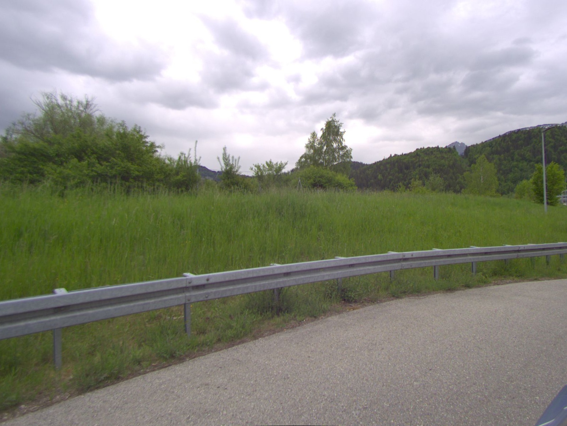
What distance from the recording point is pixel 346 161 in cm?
4463

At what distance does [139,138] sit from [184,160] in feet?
6.55

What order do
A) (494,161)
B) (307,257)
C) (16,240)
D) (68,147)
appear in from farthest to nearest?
(494,161)
(68,147)
(307,257)
(16,240)

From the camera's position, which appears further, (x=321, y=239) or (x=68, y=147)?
(x=68, y=147)

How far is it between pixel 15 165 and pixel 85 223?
267 inches

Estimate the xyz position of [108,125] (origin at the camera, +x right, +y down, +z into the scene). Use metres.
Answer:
(-7.30, -3.51, 14.94)

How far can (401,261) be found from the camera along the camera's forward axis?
635cm

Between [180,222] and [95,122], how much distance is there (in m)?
8.26

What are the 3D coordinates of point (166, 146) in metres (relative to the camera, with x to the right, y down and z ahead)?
(-5.70, -3.10, 17.31)

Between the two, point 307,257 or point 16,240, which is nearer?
point 16,240

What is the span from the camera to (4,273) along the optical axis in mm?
5089

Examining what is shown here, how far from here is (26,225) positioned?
20.1ft

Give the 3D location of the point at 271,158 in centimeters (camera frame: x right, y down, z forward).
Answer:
(-65, -286, 1910)

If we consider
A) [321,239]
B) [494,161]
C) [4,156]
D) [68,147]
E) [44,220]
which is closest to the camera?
[44,220]

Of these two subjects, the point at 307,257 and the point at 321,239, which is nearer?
the point at 307,257

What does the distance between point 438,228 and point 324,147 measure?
36012 millimetres

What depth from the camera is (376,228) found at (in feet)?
34.6

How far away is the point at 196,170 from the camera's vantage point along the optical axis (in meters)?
16.3

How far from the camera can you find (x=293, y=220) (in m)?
9.78

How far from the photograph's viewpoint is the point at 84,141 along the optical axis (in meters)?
12.3

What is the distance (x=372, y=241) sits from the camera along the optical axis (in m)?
8.87

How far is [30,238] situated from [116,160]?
667 centimetres

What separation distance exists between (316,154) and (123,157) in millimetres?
32795
